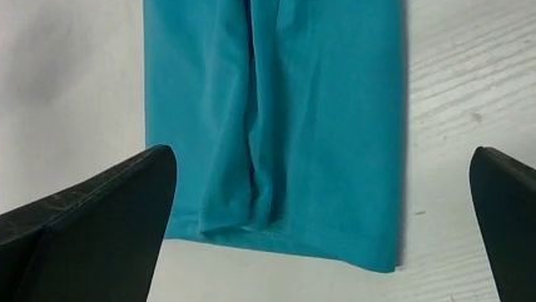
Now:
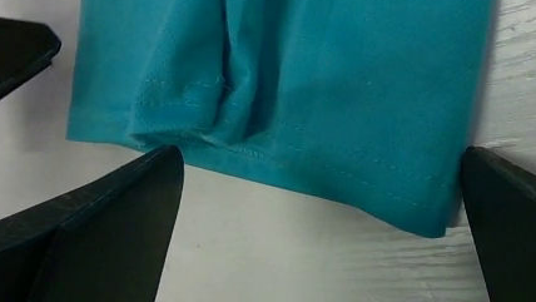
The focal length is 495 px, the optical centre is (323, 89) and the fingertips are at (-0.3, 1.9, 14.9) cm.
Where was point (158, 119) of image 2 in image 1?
[215, 220]
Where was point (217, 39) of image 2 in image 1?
[245, 165]
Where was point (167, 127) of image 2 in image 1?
[222, 225]
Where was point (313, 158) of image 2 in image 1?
[313, 233]
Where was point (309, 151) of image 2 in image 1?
[310, 228]
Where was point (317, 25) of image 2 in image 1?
[305, 151]
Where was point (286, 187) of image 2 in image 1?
[298, 253]
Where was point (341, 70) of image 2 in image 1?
[323, 177]
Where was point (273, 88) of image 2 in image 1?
[283, 192]
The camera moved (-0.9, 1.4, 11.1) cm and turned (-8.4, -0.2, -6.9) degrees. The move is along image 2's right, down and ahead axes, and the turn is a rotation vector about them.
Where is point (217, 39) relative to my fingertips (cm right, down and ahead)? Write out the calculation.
In image 1: (245, 165)
Lens distortion: small
Corrected for the turn = (245, 165) rotated by (8.4, 0.2, 6.9) degrees = (243, 82)
Shift in y = 82 − 39 = 43 px
Pixels from centre = 82 − 89 = -7 px
Depth = (focal length × move down − pixels from centre × move ahead) ÷ shift = (495 × 1.4 − (-7) × 11.1) ÷ 43 = (693 − (-77.7)) ÷ 43 = 770.7 ÷ 43 = 17.9 cm
Right of the camera = (x − centre x) × depth ÷ focal length = (217 − 323) × 17.9 ÷ 495 = -3.8 cm
Down from the camera = (y − centre y) × depth ÷ focal length = (39 − 89) × 17.9 ÷ 495 = -1.8 cm
Offset = (right, down, depth) − fingertips = (-3.8, -1.8, 17.9) − (-0.3, 1.9, 14.9) = (-3.5, -3.7, 3.0) cm
Between the fingers? no
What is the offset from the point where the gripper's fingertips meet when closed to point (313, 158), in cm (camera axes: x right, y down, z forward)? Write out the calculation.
In image 1: (313, 233)
Lens distortion: small, but the point shifts too little to triangulate reliably
Estimated depth ≈ 17.3 cm
Right of the camera = (x − centre x) × depth ÷ focal length = (313 − 323) × 17.3 ÷ 495 = -0.3 cm
Down from the camera = (y − centre y) × depth ÷ focal length = (158 − 89) × 17.3 ÷ 495 = 2.4 cm
Offset = (right, down, depth) − fingertips = (-0.3, 2.4, 17.3) − (-0.3, 1.9, 14.9) = (0.0, 0.5, 2.4) cm
Between the fingers? no
